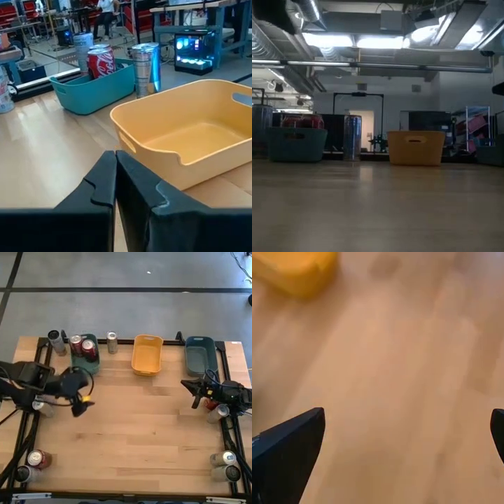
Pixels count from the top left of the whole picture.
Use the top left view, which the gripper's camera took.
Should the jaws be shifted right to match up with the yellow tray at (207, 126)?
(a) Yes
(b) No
(a)
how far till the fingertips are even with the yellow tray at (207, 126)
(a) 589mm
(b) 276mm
(b)
